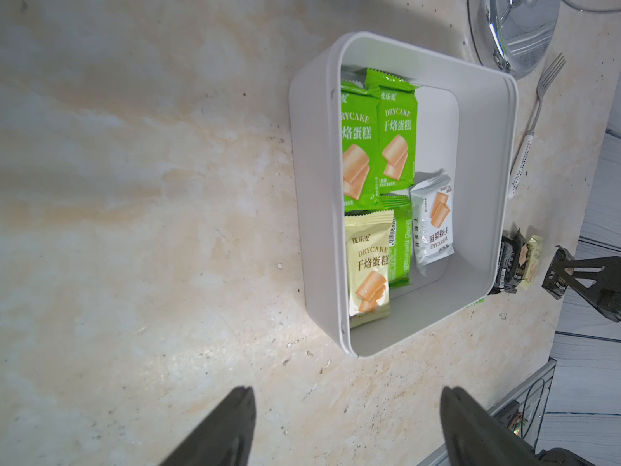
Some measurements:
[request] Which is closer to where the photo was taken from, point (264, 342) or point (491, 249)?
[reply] point (264, 342)
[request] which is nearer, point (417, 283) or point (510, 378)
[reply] point (417, 283)
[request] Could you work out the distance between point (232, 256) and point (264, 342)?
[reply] about 6.9 centimetres
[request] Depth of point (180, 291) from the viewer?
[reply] about 16.8 centimetres
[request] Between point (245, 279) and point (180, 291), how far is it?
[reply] about 3.9 centimetres
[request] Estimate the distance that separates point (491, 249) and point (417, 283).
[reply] about 7.6 centimetres
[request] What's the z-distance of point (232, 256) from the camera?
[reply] about 17.8 centimetres
